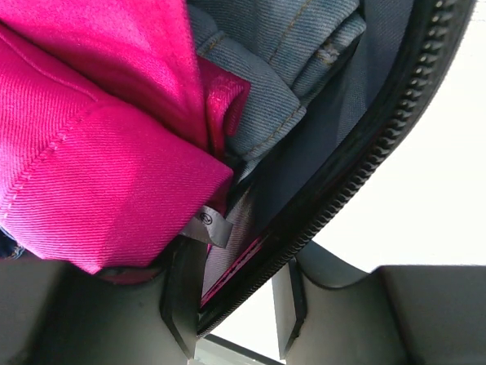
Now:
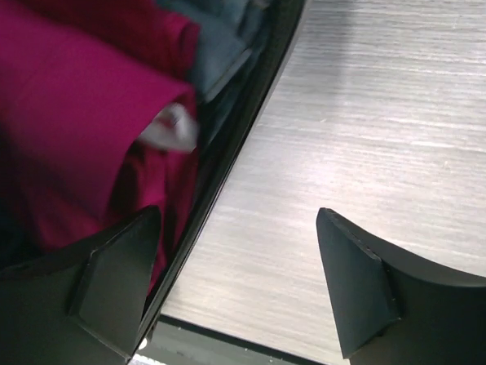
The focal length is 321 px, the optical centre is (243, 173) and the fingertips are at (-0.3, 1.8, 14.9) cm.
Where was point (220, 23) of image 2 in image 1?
[271, 71]
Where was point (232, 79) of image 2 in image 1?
[279, 141]
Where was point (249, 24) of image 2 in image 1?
[306, 75]
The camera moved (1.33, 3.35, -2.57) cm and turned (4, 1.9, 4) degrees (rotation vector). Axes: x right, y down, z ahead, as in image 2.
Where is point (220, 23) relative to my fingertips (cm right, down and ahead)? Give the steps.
Match in image 1: (271, 71)
Lens distortion: small
Corrected for the turn = (271, 71) rotated by (-4, -1.9, -4) degrees = (254, 94)
Disparity in y = 94 - 23 = 71 px
Pixels from centre = 94 - 173 = -79 px
Depth = (focal length * move down - pixels from centre * move ahead) / disparity = (321 * 3.35 - (-79) * (-2.57)) / 71 = (1075.35 - 203.03) / 71 = 872.32 / 71 = 12.3 cm
Right of the camera = (x - centre x) * depth / focal length = (220 - 243) * 12.3 / 321 = -0.9 cm
Down from the camera = (y - centre y) * depth / focal length = (23 - 173) * 12.3 / 321 = -5.7 cm
From the fingertips = (right, down, depth) - fingertips = (-0.9, -5.7, 12.3) - (-0.3, 1.8, 14.9) = (-0.6, -7.5, -2.6) cm
Between the fingers? no
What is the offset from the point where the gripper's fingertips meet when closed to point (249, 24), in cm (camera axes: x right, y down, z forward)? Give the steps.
Match in image 1: (306, 75)
Lens distortion: small
Corrected for the turn = (306, 75) rotated by (-4, -1.9, -4) degrees = (288, 96)
Disparity in y = 96 - 24 = 72 px
Pixels from centre = 96 - 173 = -77 px
Depth = (focal length * move down - pixels from centre * move ahead) / disparity = (321 * 3.35 - (-77) * (-2.57)) / 72 = (1075.35 - 197.89) / 72 = 877.46 / 72 = 12.2 cm
Right of the camera = (x - centre x) * depth / focal length = (249 - 243) * 12.2 / 321 = 0.2 cm
Down from the camera = (y - centre y) * depth / focal length = (24 - 173) * 12.2 / 321 = -5.7 cm
From the fingertips = (right, down, depth) - fingertips = (0.2, -5.7, 12.2) - (-0.3, 1.8, 14.9) = (0.5, -7.5, -2.7) cm
Between the fingers? no
